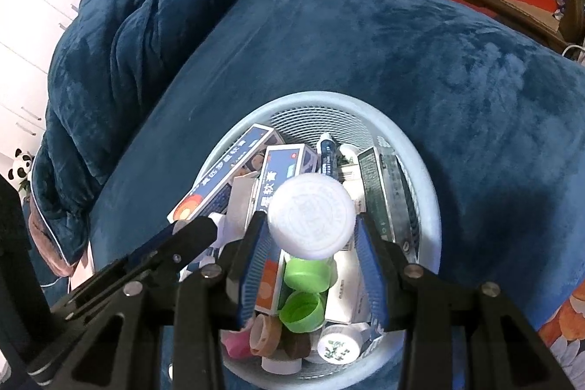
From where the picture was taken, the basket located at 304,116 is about 247 mm away.
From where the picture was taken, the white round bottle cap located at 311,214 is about 120 mm away.
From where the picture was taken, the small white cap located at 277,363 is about 158 mm away.
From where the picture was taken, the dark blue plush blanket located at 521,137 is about 182 mm away.
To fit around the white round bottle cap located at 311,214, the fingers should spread 41 mm.
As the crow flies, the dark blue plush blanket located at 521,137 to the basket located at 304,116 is 205 mm.
